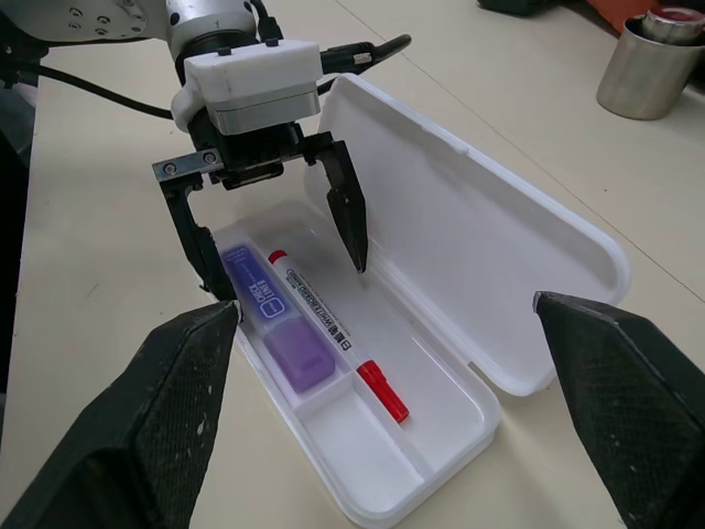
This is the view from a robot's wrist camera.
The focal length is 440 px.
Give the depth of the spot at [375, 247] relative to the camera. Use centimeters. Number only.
28.8

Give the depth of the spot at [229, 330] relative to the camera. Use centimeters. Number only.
9.6

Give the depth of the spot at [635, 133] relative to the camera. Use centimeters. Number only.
42.7

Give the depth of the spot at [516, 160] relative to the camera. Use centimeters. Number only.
39.7

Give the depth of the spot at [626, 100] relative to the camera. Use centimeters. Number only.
42.9

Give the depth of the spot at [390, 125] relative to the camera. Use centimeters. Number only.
24.9

